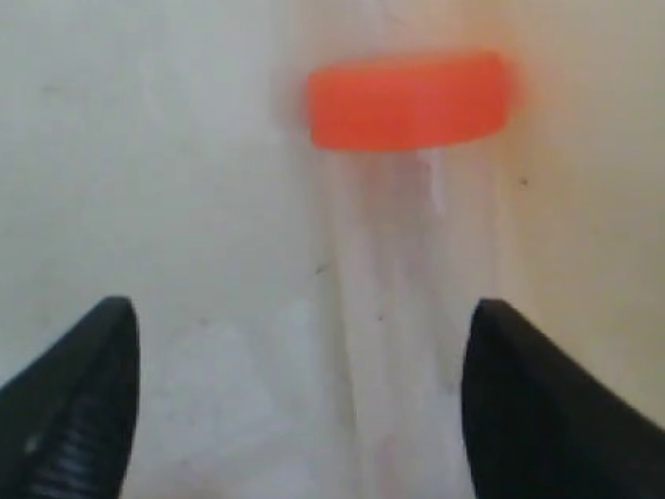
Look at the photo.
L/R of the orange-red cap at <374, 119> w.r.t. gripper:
right
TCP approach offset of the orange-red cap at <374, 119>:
2.6 cm
